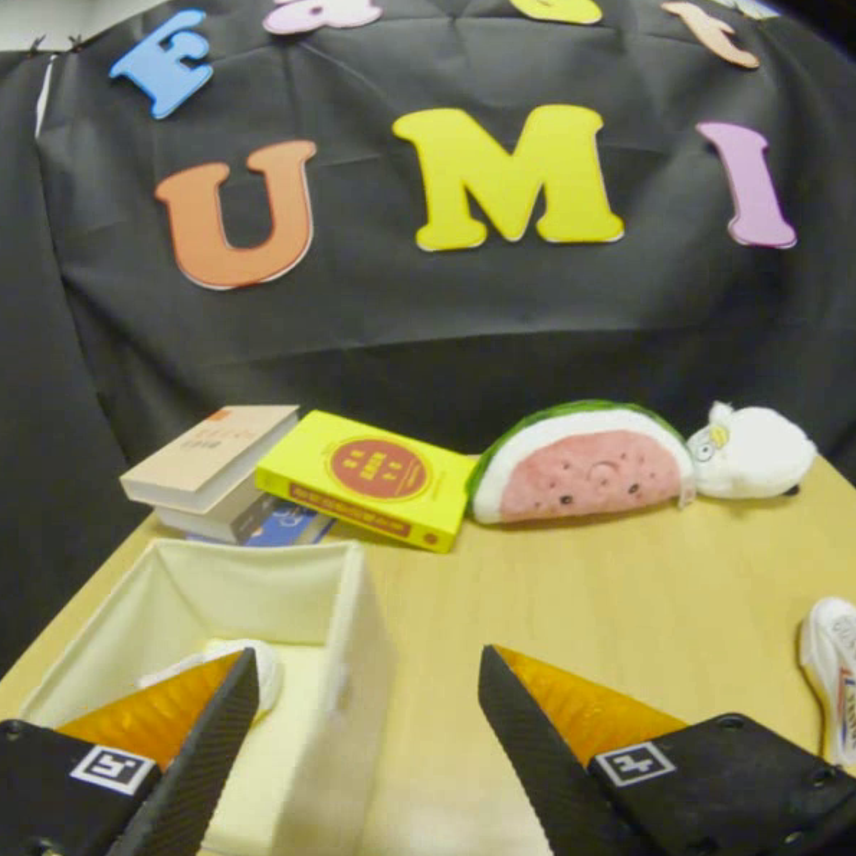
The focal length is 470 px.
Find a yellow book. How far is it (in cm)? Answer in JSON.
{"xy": [370, 476], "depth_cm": 57.4}
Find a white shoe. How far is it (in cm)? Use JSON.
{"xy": [271, 689], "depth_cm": 36.4}
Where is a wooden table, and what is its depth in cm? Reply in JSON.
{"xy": [625, 587], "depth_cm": 42.5}
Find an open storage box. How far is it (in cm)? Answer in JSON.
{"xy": [322, 731], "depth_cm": 20.2}
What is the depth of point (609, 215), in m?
0.60
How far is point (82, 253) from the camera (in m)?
0.77
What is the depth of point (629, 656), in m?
0.34
